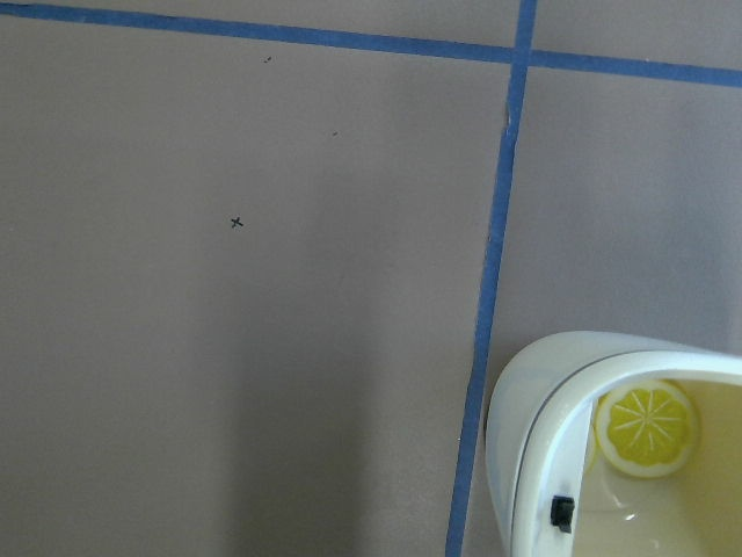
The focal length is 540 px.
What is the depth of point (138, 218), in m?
0.356
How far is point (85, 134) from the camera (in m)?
0.358
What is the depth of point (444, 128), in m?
0.340
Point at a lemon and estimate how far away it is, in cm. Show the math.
Position in the image: (647, 418)
Endpoints: (598, 442), (697, 417)
Size in the image = √((697 - 598)² + (442 - 417)²) = 102 px
Actual size ≈ 6.0 cm
Depth = focal length × actual size / size in the image = 540 × 6.0 / 102 = 31.8 cm
